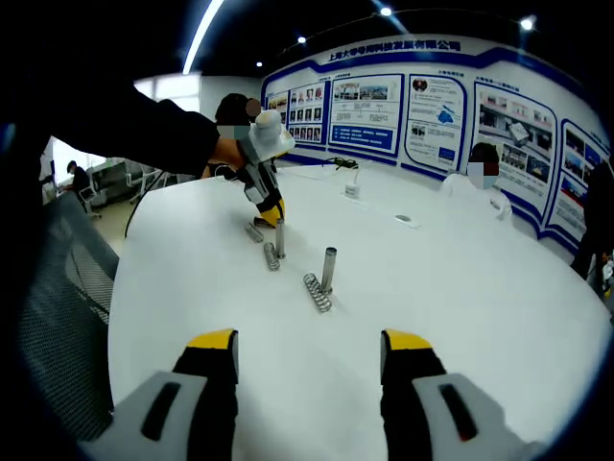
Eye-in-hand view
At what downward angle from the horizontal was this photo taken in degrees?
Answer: 27
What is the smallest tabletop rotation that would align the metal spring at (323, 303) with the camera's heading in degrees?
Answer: 20
